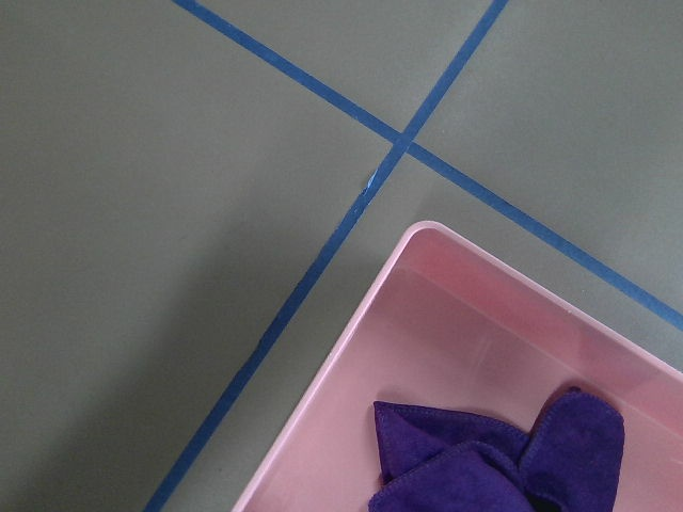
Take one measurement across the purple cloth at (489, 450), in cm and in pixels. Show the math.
True span ≈ 16.9 cm
Edges: (379, 450), (621, 450)
Span in pixels = 621 - 379 = 242 px
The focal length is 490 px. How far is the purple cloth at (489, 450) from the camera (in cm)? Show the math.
Depth = focal length * true span / span in pixels = 490 * 16.9 / 242 = 34.2 cm
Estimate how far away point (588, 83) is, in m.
0.39
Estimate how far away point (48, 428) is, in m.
0.34
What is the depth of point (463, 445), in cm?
32.4
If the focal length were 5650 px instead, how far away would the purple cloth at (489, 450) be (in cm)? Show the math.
Depth = focal length * true span / span in pixels = 5650 * 16.9 / 242 = 394.6 cm
